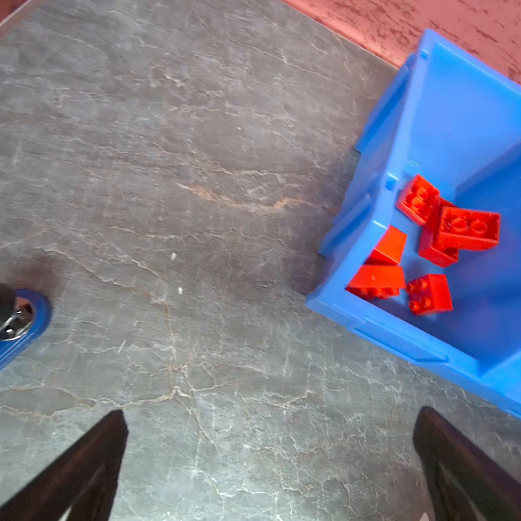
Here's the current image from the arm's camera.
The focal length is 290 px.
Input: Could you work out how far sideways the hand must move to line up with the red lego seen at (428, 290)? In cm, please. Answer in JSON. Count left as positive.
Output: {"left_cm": -14.9}
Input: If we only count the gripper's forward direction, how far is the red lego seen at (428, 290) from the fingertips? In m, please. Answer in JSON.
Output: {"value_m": 0.168}
